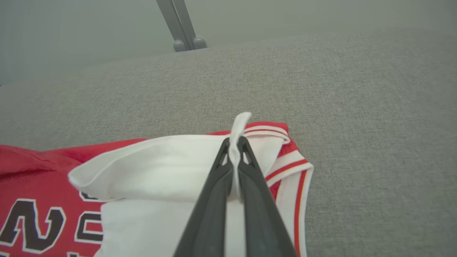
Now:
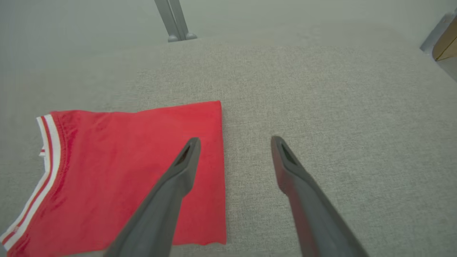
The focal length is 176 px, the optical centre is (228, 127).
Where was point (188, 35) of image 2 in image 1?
[196, 39]
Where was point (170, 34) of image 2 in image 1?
[175, 39]
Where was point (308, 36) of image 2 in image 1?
[343, 53]
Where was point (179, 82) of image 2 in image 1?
[155, 118]
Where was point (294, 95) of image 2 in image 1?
[319, 158]
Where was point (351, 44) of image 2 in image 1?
[409, 68]
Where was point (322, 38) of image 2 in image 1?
[364, 56]
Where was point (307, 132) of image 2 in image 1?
[338, 236]
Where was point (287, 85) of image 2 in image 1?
[309, 136]
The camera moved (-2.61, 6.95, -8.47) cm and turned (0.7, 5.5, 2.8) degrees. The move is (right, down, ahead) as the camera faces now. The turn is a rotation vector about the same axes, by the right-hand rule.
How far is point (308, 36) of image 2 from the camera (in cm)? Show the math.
Same point in image 1: (343, 53)
Lens distortion: small
Without the rotation = (343, 53) rotated by (-0.7, -5.5, -2.8) degrees = (316, 55)
Parallax in y = 55 - 36 = 19 px
Pixels from centre = 55 - 127 = -72 px
Depth = (focal length × move down - pixels from centre × move ahead) / parallax = (176 × 6.95 - (-72) × (-8.47)) / 19 = (1223.2 - 609.84) / 19 = 613.36 / 19 = 32.3 cm
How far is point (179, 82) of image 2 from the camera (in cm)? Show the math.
Same point in image 1: (155, 118)
Lens distortion: small
Without the rotation = (155, 118) rotated by (-0.7, -5.5, -2.8) degrees = (134, 124)
Parallax in x = 134 - 179 = -45 px
Pixels from centre = 134 - 228 = -94 px
Depth = (focal length × move right - pixels from centre × move ahead) / parallax = (176 × (-2.61) - (-94) × (-8.47)) / (-45) = (-459.36 - 796.18) / (-45) = -1255.54 / (-45) = 27.9 cm
